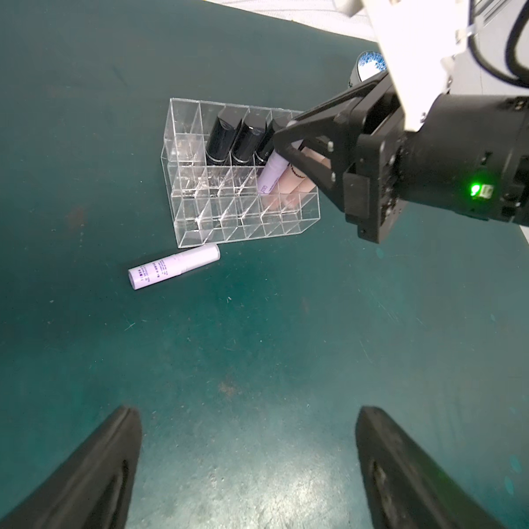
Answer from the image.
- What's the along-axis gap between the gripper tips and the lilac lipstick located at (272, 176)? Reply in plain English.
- Looking down the gripper's axis, the fingertips are behind the lilac lipstick located at (272, 176) by 7.3 in.
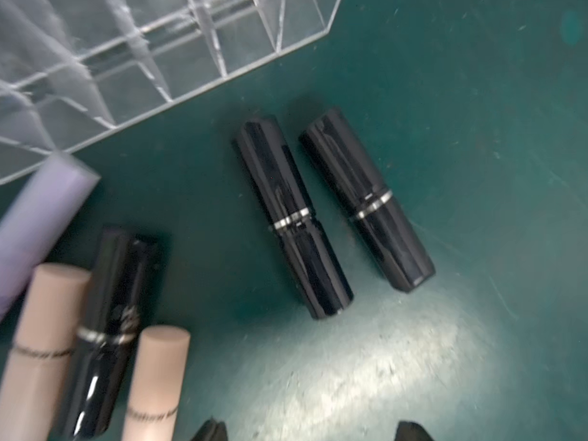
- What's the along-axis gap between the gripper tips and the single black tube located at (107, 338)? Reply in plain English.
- Looking down the gripper's axis, the fingertips are behind the single black tube located at (107, 338) by 1.3 in.
